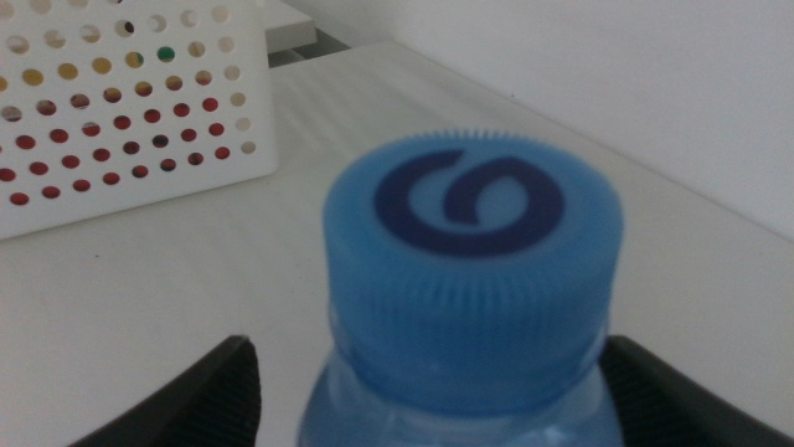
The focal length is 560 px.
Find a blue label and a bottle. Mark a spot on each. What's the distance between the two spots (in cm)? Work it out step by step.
Blue label: pixel (491, 242), depth ≈ 30.3 cm
Bottle: pixel (473, 221), depth ≈ 32.0 cm
Offset across the image ≈ 1.4 cm
Depth offset = 32.0 − 30.3 = 1.7 cm
Straight-line distance = √(offset across the image² + depth offset²) = √(1.4² + 1.7²) = 2.2 cm
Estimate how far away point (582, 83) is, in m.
0.395
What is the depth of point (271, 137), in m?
0.363
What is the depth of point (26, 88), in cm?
28.2
